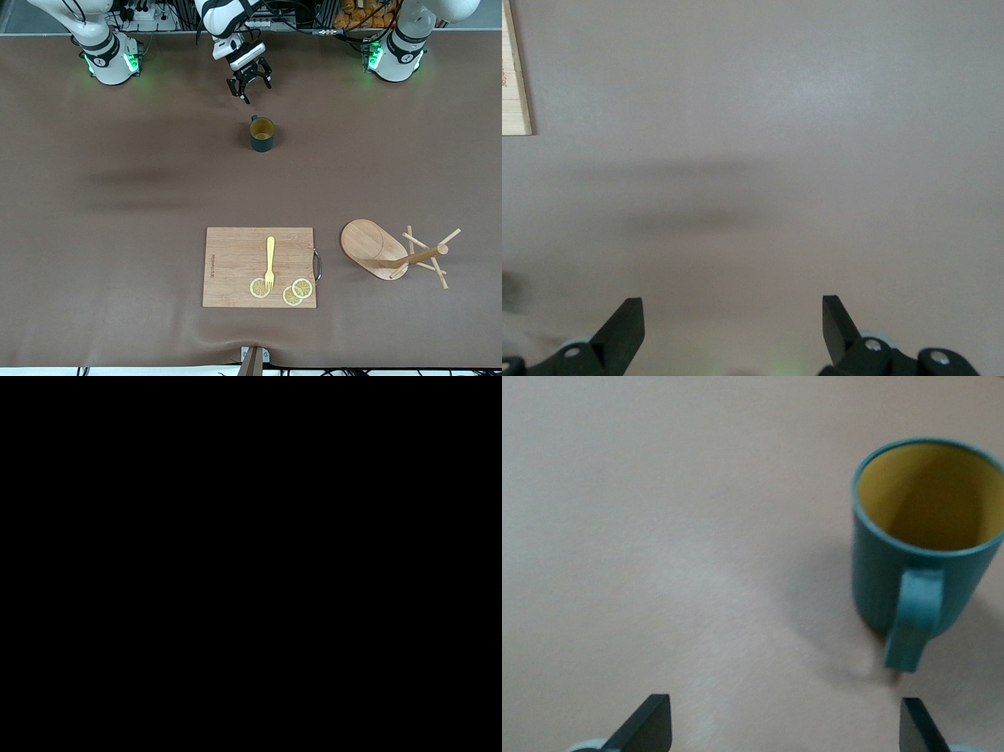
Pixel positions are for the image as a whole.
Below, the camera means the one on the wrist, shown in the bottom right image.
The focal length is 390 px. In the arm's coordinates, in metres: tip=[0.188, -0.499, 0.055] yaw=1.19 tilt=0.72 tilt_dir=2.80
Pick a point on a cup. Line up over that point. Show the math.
Cup: pixel (933, 541)
Where the gripper would land: (799, 750)
Gap right in the picture: about 0.094 m
Gap up in the picture: about 0.125 m
Picture right, in the arm's axes = (cos(yaw), sin(yaw)) = (cos(1.19), sin(1.19)) = (0.372, 0.928)
Picture up, in the arm's axes = (-sin(yaw), cos(yaw)) = (-0.928, 0.372)
Move = gap right * picture right + gap up * picture up = 0.094 * (0.372, 0.928) + 0.125 * (-0.928, 0.372) = (-0.081, 0.134) m
New position = tip + move = (0.188, -0.499) + (-0.081, 0.134) = (0.107, -0.365) m
Length of the move = sqrt((-0.081)^2 + 0.134^2) = 0.157 m
Lined up to begin with (within 0.02 m)? 0.157 >= 0.02, so no
